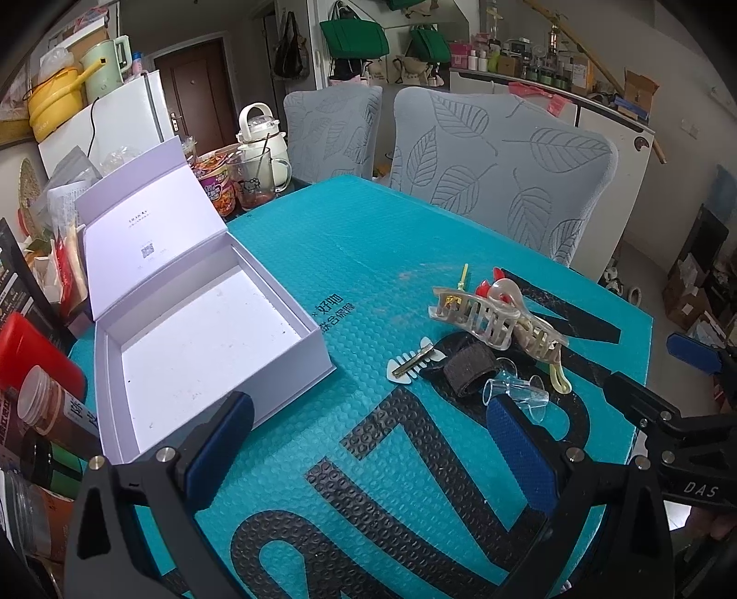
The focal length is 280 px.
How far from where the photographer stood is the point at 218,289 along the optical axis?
32.6 centimetres

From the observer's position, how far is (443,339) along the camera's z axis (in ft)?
0.853

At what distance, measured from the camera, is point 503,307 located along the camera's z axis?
20.9 centimetres

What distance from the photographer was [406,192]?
550mm

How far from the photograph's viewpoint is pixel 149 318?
0.292 m

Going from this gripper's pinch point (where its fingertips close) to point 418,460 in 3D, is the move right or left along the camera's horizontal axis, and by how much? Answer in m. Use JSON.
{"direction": "right", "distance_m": 0.039}

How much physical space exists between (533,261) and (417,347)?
20.6cm

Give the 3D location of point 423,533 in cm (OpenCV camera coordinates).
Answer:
(3.9, 15.4, 15.0)

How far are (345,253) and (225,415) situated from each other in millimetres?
293

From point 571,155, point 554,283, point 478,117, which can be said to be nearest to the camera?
point 554,283

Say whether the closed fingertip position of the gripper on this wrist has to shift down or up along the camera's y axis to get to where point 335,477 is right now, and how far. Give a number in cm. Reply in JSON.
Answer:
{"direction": "down", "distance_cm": 8.8}

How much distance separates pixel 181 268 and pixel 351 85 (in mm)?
755

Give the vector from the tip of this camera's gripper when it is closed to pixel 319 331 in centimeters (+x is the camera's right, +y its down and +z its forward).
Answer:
(-3.5, -2.0, 7.7)

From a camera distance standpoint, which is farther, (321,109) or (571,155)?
(321,109)

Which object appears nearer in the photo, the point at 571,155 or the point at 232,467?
the point at 232,467

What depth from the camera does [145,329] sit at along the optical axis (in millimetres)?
290

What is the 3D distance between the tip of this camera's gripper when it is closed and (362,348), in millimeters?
130

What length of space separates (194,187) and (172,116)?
3.619 meters

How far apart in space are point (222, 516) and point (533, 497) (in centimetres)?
21.7

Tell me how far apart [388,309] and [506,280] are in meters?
0.121

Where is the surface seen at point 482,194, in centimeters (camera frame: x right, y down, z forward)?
(21.3, -21.6, 45.7)

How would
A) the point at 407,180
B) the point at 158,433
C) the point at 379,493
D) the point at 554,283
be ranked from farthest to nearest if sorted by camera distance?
1. the point at 407,180
2. the point at 554,283
3. the point at 158,433
4. the point at 379,493

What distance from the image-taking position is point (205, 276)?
0.329 meters

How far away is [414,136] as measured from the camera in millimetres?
487

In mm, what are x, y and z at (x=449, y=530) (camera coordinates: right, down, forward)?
(58, 153, 149)

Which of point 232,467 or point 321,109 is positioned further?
point 321,109

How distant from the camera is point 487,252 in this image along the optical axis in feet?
1.105
